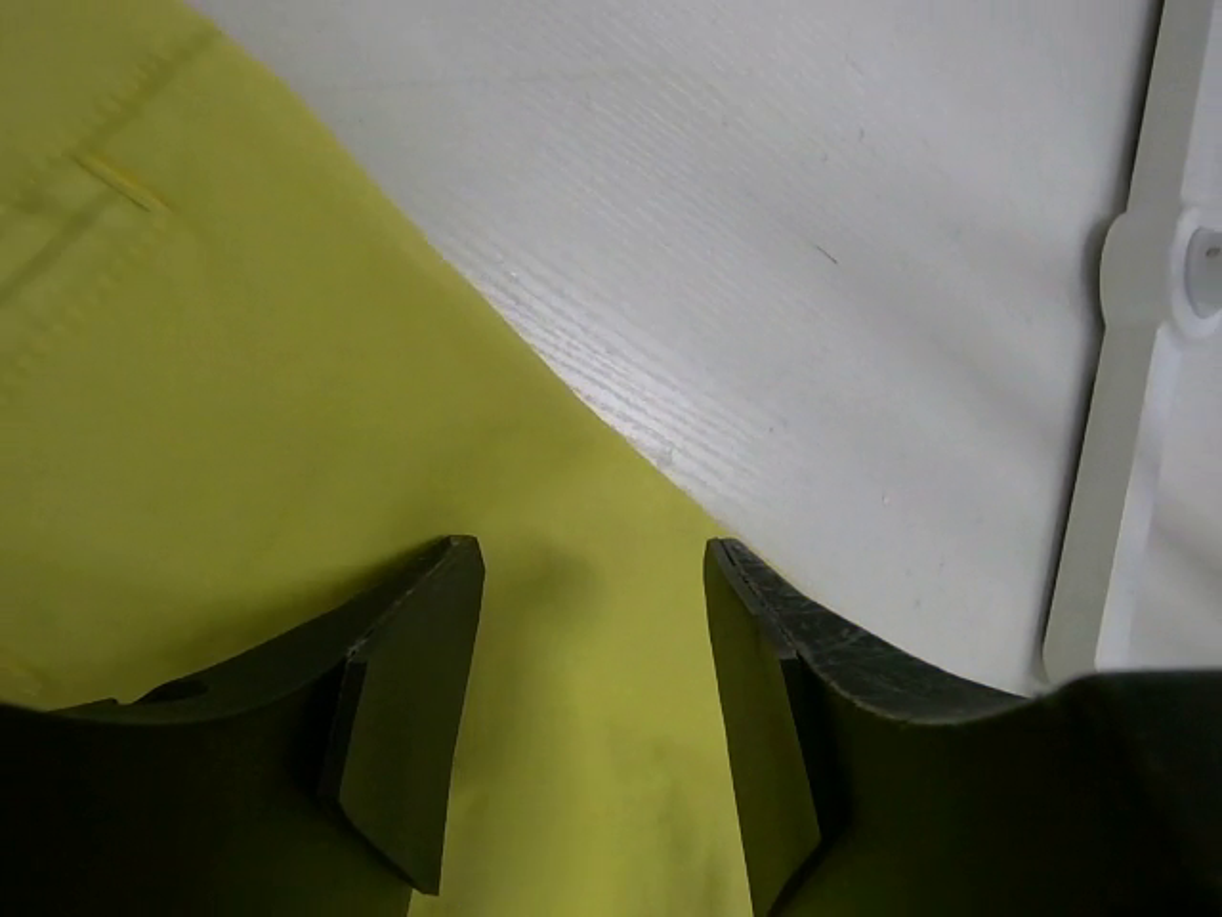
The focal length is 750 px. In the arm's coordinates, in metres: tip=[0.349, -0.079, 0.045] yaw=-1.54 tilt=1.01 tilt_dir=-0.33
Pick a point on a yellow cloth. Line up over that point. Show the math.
Yellow cloth: at (260, 396)
Spot straight below the gripper: (535, 542)
Offset right in the image ≈ -0.058 m
Offset up in the image ≈ 0.030 m
Image right, in the arm's axes = (cos(yaw), sin(yaw)) = (cos(-1.54), sin(-1.54)) = (0.031, -1.000)
Image up, in the arm's axes = (-sin(yaw), cos(yaw)) = (1.000, 0.031)
Move = offset right × image right + offset up × image up = -0.058 × (0.031, -1.000) + 0.030 × (1.000, 0.031) = (0.028, 0.059) m
Goal = tip + move = (0.349, -0.079) + (0.028, 0.059) = (0.377, -0.020) m
Distance to move = √(0.028² + 0.059²) = 0.065 m
Lined up before the move (within 0.02 m)? 0.065 ≥ 0.02, so no
